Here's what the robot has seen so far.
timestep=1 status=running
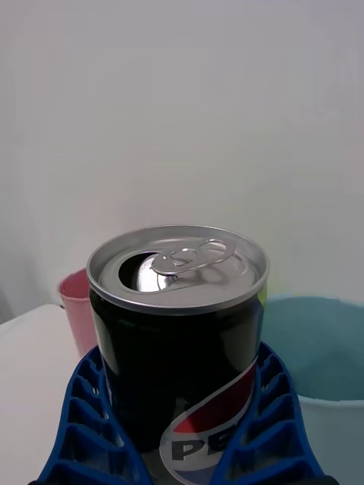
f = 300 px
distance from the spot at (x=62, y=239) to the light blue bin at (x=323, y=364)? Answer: 26.0 inches.
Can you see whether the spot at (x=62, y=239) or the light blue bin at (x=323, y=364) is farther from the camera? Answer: The spot at (x=62, y=239).
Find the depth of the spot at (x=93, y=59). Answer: 19.4 inches.
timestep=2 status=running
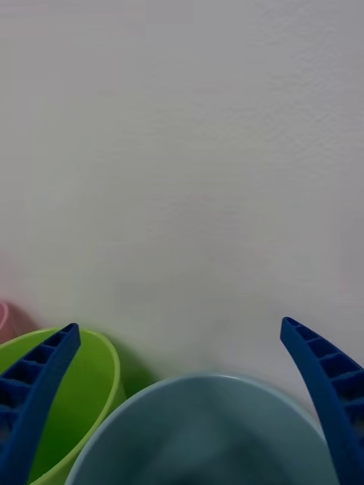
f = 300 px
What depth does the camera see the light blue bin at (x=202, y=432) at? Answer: 9.7 inches.
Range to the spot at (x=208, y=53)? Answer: 6.0 inches.
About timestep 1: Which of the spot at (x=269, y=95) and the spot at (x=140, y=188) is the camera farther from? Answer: The spot at (x=140, y=188).
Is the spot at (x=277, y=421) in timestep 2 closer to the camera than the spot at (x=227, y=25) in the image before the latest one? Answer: Yes.
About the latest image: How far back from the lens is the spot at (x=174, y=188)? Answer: 7.8 inches.
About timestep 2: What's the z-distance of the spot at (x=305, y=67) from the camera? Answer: 5.3 inches.
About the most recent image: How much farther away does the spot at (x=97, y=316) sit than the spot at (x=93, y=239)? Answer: 2.0 inches.
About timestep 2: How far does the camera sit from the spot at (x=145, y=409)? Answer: 8.9 inches.
